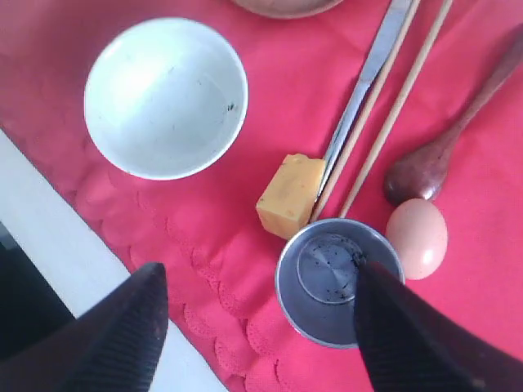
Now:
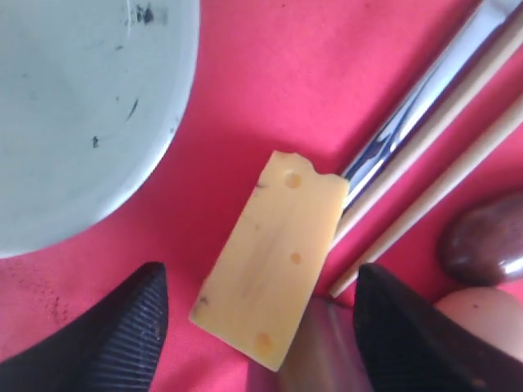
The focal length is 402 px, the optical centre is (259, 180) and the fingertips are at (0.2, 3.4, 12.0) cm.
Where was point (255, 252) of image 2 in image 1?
[283, 184]
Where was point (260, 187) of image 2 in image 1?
[283, 164]
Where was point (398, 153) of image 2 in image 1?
[345, 144]
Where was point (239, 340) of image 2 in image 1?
[278, 211]
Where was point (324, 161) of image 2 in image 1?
[313, 155]
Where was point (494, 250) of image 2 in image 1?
[406, 179]
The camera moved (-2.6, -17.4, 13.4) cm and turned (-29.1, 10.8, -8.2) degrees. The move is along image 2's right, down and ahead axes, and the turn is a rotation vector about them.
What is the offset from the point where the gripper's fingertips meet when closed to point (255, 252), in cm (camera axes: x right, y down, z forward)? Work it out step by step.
Match in image 1: (283, 184)
Lens distortion: small
With the camera's turn undone = (283, 184) rotated by (29.1, -10.8, 8.2) degrees = (219, -41)
Parallax in y = -41 - 252 = -293 px
Pixels from centre = -41 - 180 = -221 px
Depth = (focal length * move down - pixels from centre * move ahead) / parallax = (402 * (-17.4) - (-221) * 13.4) / (-293) = (-6994.8 - (-2961.4)) / (-293) = -4033.4 / (-293) = 13.8 cm
Right of the camera = (x - centre x) * depth / focal length = (255 - 259) * 13.8 / 402 = -0.1 cm
Down from the camera = (y - centre y) * depth / focal length = (252 - 180) * 13.8 / 402 = 2.5 cm
From the fingertips = (right, down, depth) - fingertips = (-0.1, 2.5, 13.8) - (0.2, 3.4, 12.0) = (-0.3, -0.9, 1.8) cm
Between the fingers? no
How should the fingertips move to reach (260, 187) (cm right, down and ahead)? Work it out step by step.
Match in image 1: (283, 164)
Lens distortion: small
With the camera's turn undone = (283, 164) rotated by (29.1, -10.8, 8.2) degrees = (222, -67)
Parallax in y = -67 - 187 = -254 px
Pixels from centre = -67 - 180 = -247 px
Depth = (focal length * move down - pixels from centre * move ahead) / parallax = (402 * (-17.4) - (-247) * 13.4) / (-254) = (-6994.8 - (-3309.8)) / (-254) = -3685 / (-254) = 14.5 cm
Right of the camera = (x - centre x) * depth / focal length = (260 - 259) * 14.5 / 402 = 0.0 cm
Down from the camera = (y - centre y) * depth / focal length = (187 - 180) * 14.5 / 402 = 0.3 cm
From the fingertips = (right, down, depth) - fingertips = (0.0, 0.3, 14.5) - (0.2, 3.4, 12.0) = (-0.2, -3.1, 2.5) cm
Between the fingers? no
